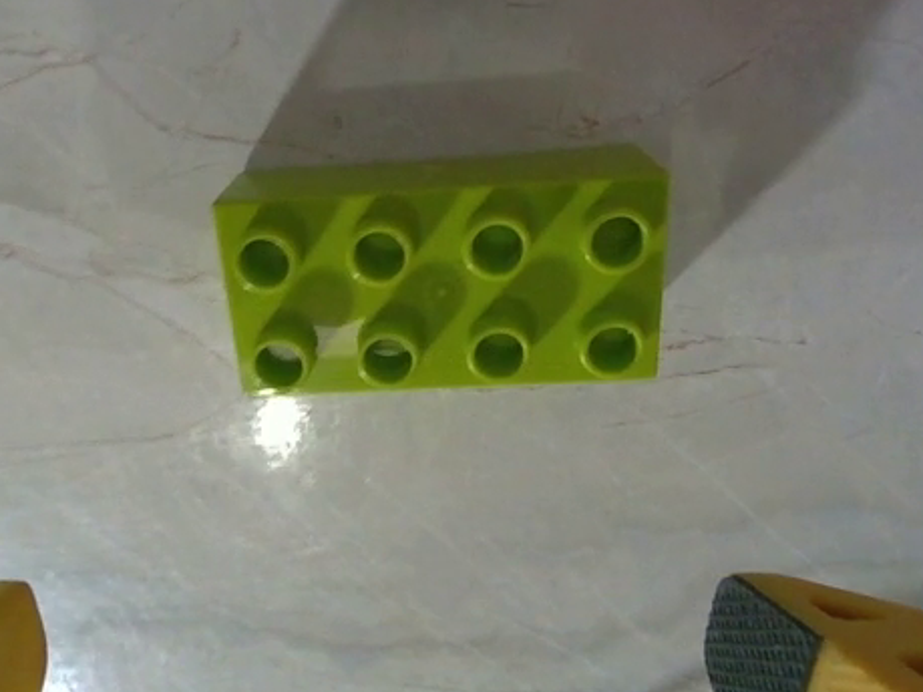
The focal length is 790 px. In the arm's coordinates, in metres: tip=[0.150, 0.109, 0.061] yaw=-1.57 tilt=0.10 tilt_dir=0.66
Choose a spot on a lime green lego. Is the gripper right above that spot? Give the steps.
Lime green lego: at (497, 270)
Where the gripper would land: (392, 401)
Error right in the picture ≈ 0.015 m
Error up in the picture ≈ 0.033 m
Picture right, in the arm's axes = (cos(yaw), sin(yaw)) = (cos(-1.57), sin(-1.57)) = (0.001, -1.000)
Picture up, in the arm's axes = (-sin(yaw), cos(yaw)) = (1.000, 0.001)
Move = error right × picture right + error up × picture up = 0.015 × (0.001, -1.000) + 0.033 × (1.000, 0.001) = (0.033, -0.015) m
New position = tip + move = (0.150, 0.109) + (0.033, -0.015) = (0.183, 0.094) m
Distance to move = √(0.033² + (-0.015)²) = 0.036 m
Lined up (within 0.02 m)? 0.036 ≥ 0.02, so no
